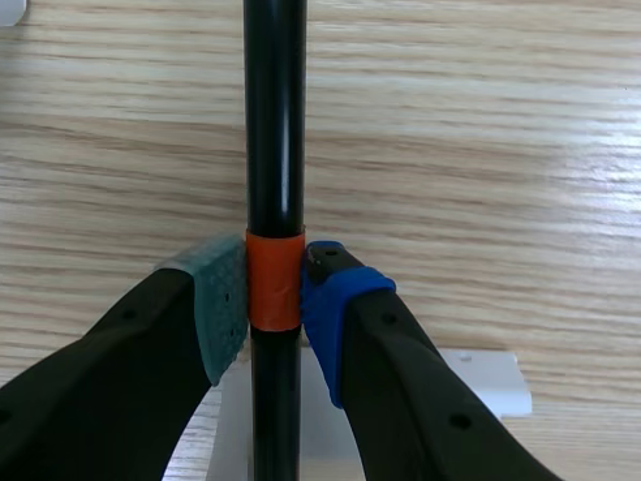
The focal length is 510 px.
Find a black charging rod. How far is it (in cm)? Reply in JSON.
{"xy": [272, 102], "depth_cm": 9.4}
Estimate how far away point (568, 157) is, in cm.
13.2
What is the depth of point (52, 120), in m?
0.129
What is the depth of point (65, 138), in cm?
13.1
